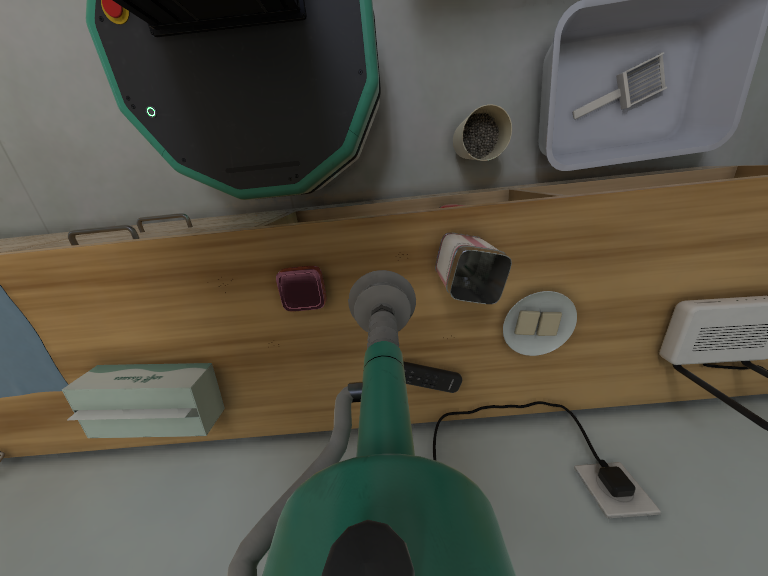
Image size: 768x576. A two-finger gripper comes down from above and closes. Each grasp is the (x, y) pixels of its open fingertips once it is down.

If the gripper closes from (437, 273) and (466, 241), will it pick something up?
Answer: No

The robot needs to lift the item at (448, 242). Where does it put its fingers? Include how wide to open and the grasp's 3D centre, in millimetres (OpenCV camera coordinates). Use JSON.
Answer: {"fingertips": [[435, 245], [467, 268]], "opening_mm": 60, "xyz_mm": [97, -44, 410]}

